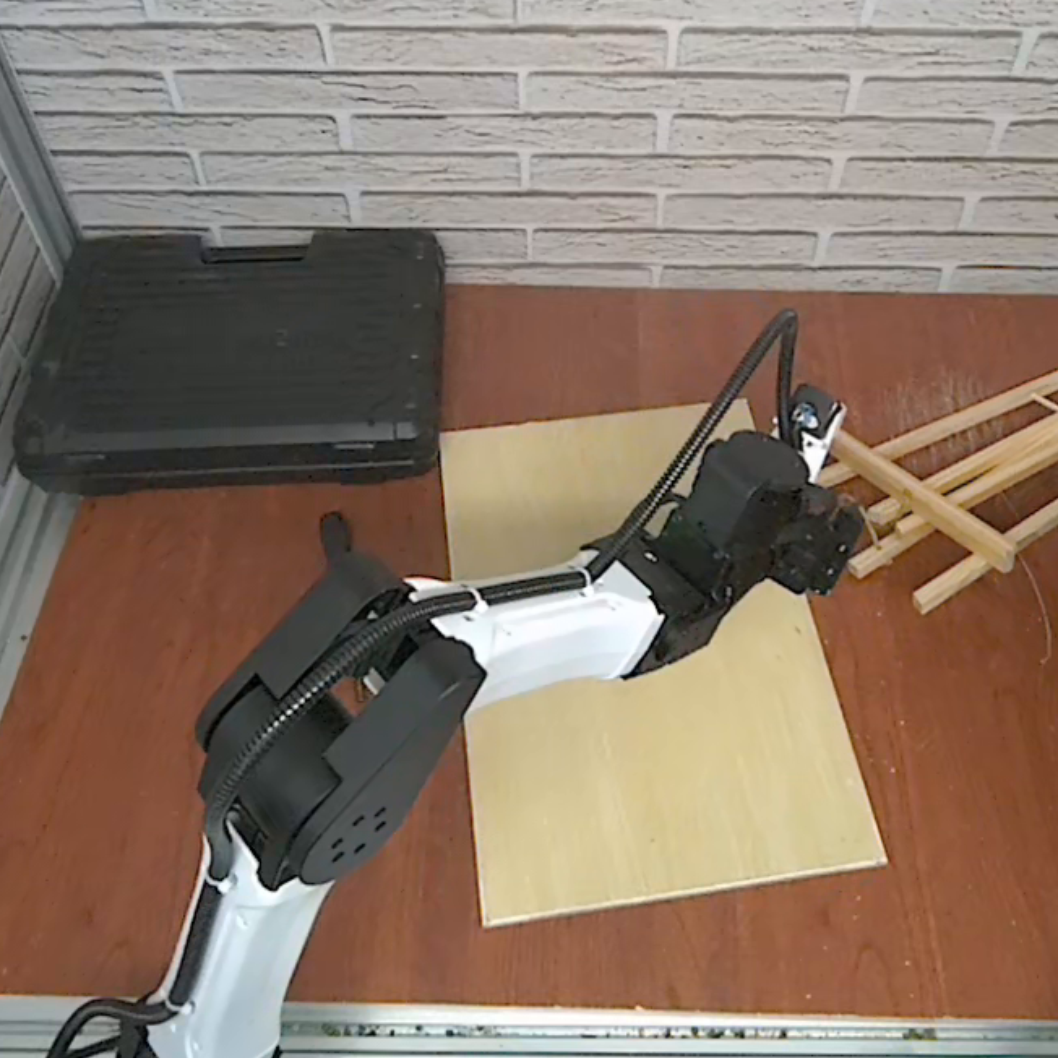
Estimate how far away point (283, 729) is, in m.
0.478
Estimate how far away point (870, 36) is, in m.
1.044
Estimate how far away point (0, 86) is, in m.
1.042
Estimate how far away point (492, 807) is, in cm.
88.7
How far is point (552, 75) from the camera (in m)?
1.071
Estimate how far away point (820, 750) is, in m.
0.919
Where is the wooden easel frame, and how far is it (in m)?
(993, 476), 1.048 m
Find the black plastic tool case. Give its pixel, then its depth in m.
(171, 365), 1.073 m
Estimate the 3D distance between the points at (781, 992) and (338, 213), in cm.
81.1
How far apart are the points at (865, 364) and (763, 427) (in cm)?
14.6
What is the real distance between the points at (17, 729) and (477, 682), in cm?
59.0
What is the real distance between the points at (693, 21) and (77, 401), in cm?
64.8
